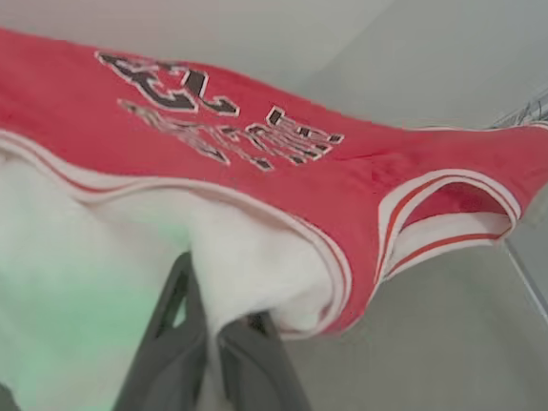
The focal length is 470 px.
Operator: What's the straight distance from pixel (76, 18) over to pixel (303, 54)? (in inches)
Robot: ~10.0 in
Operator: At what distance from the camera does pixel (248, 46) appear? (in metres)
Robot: ~0.465 m
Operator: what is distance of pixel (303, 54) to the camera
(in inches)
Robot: ~20.4 in
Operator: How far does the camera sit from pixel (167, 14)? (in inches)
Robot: ~15.0 in
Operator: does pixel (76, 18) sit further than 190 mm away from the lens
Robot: yes
